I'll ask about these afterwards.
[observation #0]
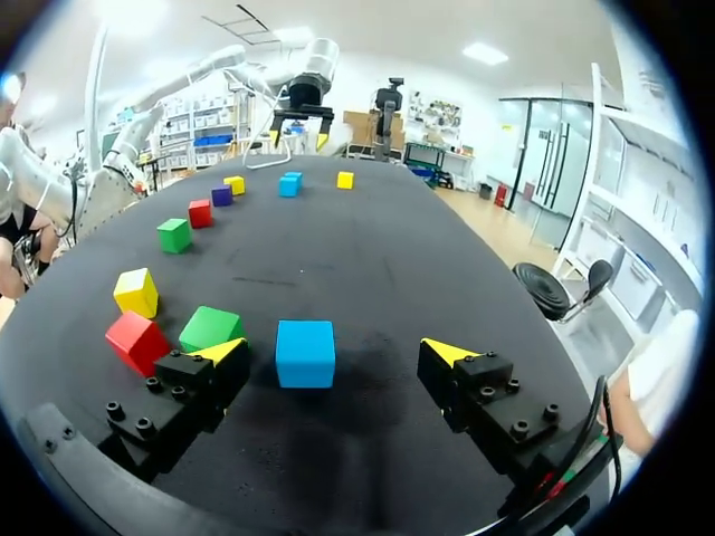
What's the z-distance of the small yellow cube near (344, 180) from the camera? 0.475 m.
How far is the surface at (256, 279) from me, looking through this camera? 0.201 m.
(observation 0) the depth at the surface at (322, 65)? 0.428 m.
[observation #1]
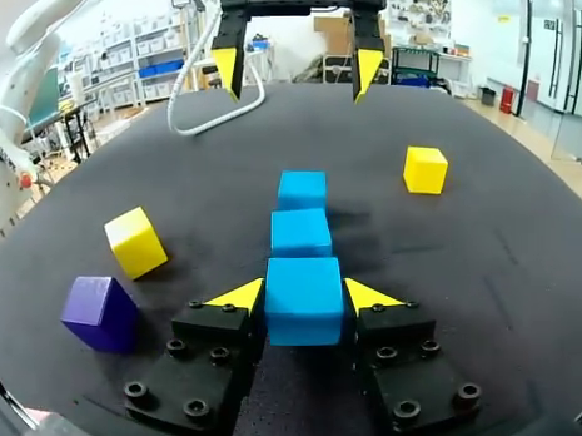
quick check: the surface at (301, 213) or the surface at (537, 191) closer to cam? The surface at (301, 213).
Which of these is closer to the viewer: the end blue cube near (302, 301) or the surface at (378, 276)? The end blue cube near (302, 301).
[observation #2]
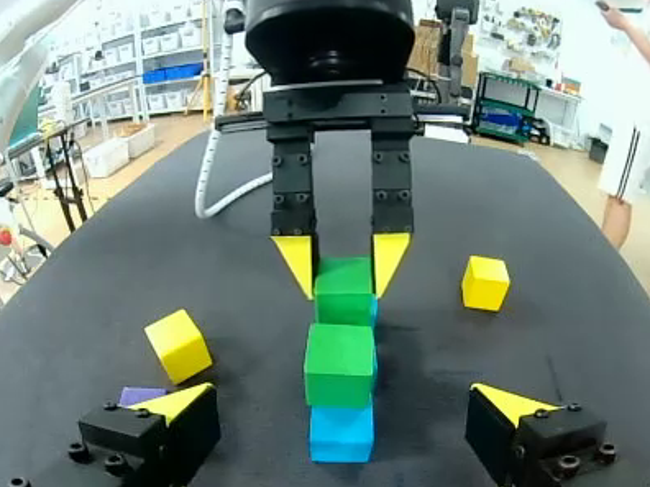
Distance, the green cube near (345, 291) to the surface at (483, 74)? 4.196 m.
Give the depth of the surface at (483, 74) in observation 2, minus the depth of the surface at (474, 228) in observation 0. 0.874 m.
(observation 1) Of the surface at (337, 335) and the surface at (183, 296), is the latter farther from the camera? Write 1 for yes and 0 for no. 1
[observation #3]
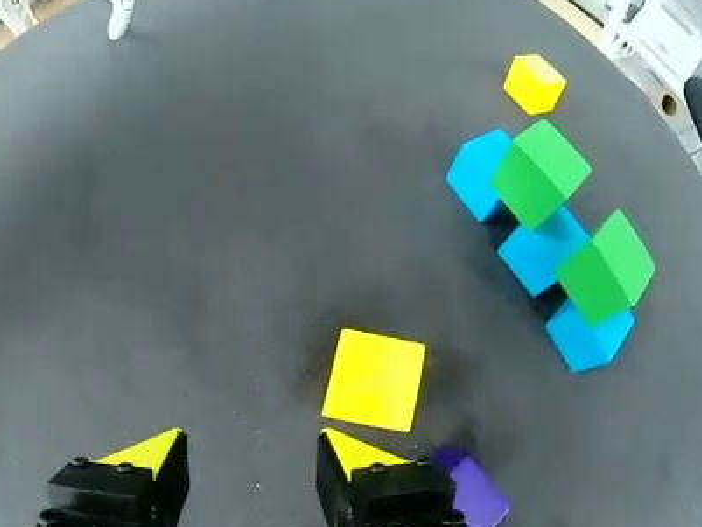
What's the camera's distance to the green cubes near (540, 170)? 0.124 m.
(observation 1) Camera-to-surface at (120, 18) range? 3.015 m.
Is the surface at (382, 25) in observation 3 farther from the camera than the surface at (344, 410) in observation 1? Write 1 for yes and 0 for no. 1
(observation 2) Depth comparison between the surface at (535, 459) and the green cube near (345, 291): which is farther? The green cube near (345, 291).
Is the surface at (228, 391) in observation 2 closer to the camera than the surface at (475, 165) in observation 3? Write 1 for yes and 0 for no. 0
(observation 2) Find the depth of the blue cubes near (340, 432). 0.145 m.
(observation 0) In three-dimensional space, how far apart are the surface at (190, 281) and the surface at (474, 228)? 2.931 m.
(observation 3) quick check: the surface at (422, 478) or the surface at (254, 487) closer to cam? The surface at (422, 478).
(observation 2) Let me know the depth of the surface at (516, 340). 0.223 m.
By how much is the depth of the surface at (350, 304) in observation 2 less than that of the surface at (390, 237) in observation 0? 0.121 m.
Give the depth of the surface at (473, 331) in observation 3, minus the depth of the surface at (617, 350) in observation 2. -0.044 m.
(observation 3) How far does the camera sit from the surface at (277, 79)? 0.213 m.
